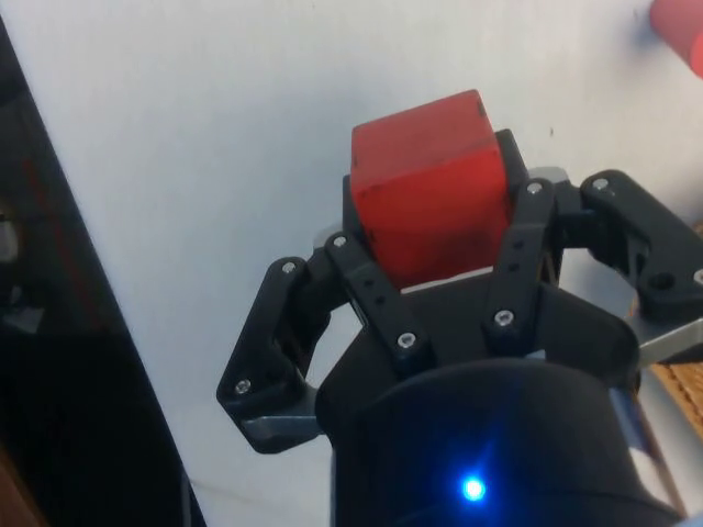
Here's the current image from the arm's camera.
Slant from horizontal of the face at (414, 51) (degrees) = 0
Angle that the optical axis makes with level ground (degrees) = 54
